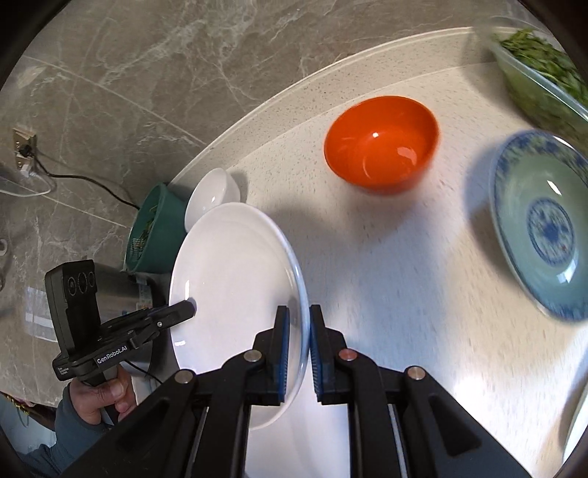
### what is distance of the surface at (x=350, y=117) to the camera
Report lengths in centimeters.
19.4 centimeters

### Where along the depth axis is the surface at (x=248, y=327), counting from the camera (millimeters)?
161 millimeters

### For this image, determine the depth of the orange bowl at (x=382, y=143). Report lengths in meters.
0.202 meters

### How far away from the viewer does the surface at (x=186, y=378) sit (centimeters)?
6.3 centimeters

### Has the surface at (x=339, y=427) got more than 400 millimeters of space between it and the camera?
nope

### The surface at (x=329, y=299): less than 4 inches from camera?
nope

